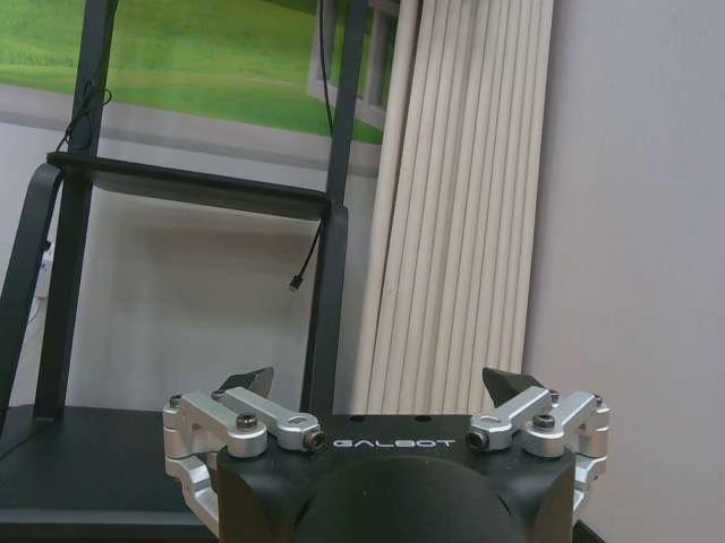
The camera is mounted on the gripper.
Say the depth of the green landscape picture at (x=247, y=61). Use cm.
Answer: 105.6
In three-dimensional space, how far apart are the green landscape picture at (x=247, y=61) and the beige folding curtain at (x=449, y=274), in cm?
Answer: 69.6
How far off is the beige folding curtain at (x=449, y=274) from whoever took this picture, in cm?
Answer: 98.5
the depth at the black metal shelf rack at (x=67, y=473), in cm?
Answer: 69.7
